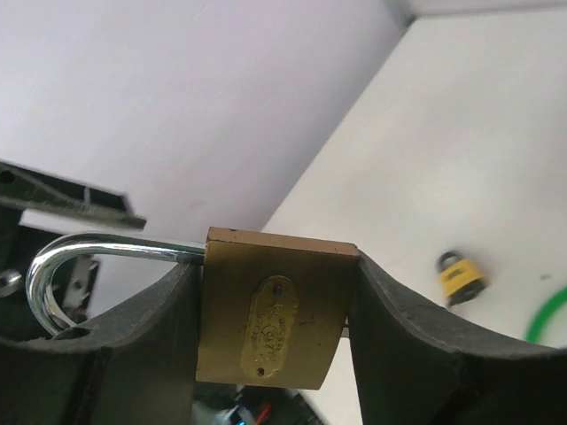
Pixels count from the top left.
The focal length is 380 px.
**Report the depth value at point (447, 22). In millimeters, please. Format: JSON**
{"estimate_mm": 741}

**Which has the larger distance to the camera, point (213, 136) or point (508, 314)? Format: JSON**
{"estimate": "point (213, 136)"}

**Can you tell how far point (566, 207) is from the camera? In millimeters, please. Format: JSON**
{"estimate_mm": 442}

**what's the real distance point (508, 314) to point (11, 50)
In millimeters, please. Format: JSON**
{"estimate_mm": 738}

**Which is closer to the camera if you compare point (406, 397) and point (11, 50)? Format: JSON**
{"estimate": "point (406, 397)"}

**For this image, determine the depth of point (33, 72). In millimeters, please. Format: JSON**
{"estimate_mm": 562}

